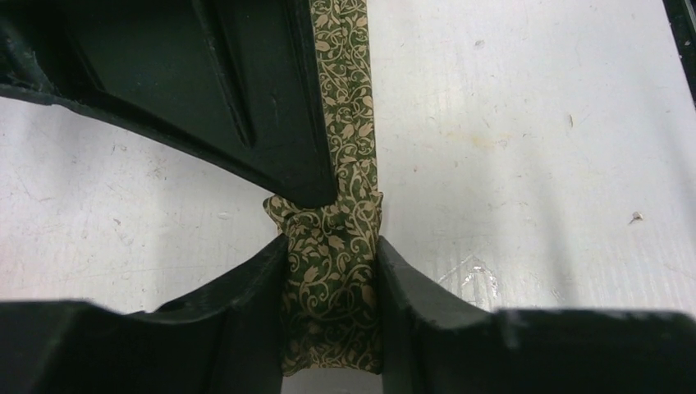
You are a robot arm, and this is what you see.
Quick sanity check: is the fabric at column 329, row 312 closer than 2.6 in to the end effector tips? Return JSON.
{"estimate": true}
